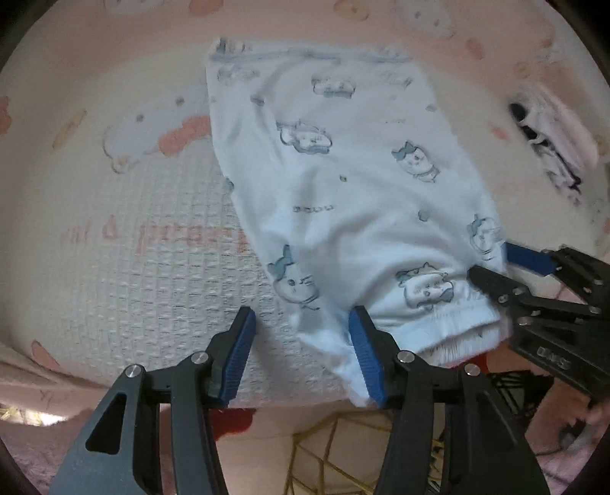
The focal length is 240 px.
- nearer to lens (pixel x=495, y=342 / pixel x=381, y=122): pixel x=495, y=342
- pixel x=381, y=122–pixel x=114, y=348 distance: 26 centimetres
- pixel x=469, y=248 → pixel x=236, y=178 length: 17 centimetres
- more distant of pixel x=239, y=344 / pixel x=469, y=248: pixel x=469, y=248
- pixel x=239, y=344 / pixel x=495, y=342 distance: 17 centimetres
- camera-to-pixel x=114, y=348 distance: 10 centimetres
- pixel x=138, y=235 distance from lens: 13 centimetres
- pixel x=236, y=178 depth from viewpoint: 14 centimetres
